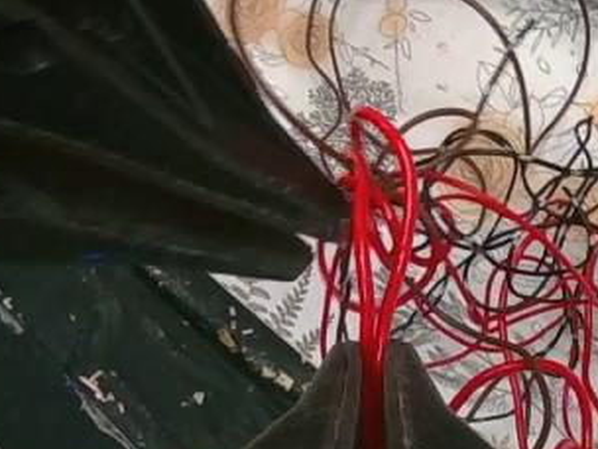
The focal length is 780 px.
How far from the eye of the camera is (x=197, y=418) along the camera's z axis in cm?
35.9

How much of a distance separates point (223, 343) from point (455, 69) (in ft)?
0.533

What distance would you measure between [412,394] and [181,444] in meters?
0.272

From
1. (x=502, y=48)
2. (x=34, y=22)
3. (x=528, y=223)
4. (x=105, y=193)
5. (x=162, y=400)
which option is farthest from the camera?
(x=162, y=400)

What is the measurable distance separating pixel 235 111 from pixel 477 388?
0.171 m

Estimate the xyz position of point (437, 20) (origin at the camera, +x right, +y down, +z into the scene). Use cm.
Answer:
(5.9, -8.6, 32.8)

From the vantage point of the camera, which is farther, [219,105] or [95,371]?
[95,371]

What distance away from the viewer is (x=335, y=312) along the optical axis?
32.8cm

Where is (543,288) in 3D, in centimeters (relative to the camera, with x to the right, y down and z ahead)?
(9.3, 2.4, 28.5)

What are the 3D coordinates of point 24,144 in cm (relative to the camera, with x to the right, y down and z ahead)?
(-4.5, -1.3, 13.5)

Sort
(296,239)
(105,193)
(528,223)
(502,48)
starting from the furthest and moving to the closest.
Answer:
1. (502,48)
2. (528,223)
3. (296,239)
4. (105,193)

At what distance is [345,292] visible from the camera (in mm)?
303

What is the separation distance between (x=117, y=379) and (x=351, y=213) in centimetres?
25.2

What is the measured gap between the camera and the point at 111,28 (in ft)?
0.487

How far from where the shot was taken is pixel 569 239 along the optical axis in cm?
28.3

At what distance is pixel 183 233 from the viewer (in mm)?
154

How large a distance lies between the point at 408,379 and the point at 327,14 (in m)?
0.269

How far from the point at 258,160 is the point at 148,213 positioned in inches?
0.91

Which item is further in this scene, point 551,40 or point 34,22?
point 551,40

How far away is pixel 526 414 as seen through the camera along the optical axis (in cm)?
27.9

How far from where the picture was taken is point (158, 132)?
13.4 cm

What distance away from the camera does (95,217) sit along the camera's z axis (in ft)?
0.469

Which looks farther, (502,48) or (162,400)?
(162,400)
